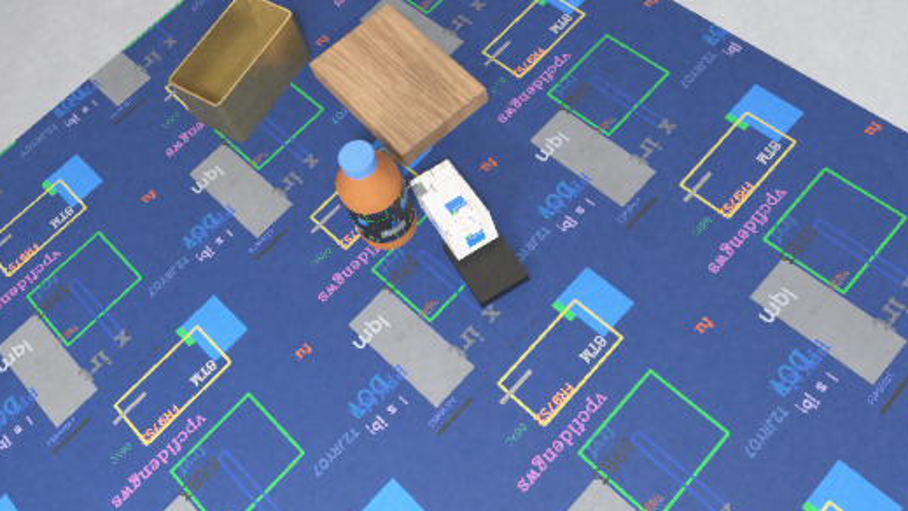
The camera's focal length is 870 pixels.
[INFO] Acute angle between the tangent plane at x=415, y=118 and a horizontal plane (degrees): 0
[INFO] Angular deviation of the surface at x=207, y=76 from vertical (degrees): 0
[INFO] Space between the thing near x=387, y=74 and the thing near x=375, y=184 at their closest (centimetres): 3
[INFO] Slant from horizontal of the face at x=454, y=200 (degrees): 14
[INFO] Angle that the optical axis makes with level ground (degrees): 65
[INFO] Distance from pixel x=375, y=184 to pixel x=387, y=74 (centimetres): 19
